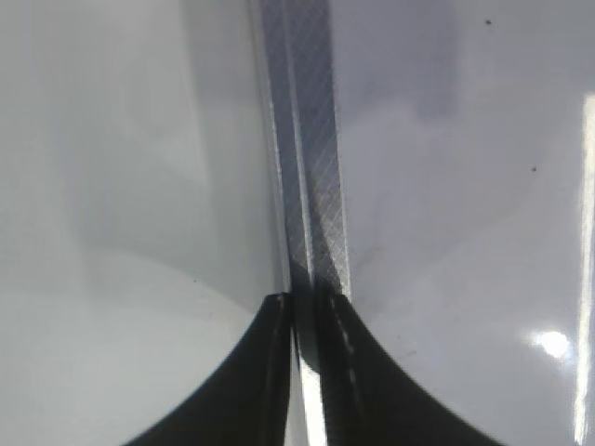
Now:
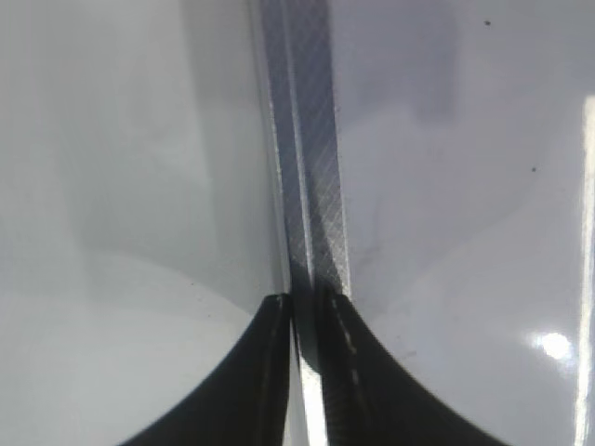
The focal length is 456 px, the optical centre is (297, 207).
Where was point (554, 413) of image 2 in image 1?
[553, 411]
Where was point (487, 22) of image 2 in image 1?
[488, 22]
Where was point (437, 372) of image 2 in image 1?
[437, 370]
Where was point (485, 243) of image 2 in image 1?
[485, 243]
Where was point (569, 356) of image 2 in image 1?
[568, 355]
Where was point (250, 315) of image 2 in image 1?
[251, 314]
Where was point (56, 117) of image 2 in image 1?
[57, 118]
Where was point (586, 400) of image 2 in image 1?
[585, 399]
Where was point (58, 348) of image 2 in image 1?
[60, 348]
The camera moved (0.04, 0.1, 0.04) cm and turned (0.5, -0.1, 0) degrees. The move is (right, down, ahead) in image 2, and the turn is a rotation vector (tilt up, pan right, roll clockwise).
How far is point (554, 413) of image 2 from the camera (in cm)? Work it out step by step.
Match in image 1: (553, 411)
Lens distortion: small
With the camera's turn undone = (553, 411) rotated by (-0.5, 0.1, 0) degrees = (555, 416)
Shift in y = 416 - 413 = 3 px, too small to triangulate
Estimated depth: about 14.7 cm
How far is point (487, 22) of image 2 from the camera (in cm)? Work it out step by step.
Match in image 1: (488, 22)
Lens distortion: small
With the camera's turn undone = (488, 22) rotated by (-0.5, 0.1, 0) degrees = (488, 26)
Shift in y = 26 - 22 = 4 px, too small to triangulate
Estimated depth: about 11.5 cm
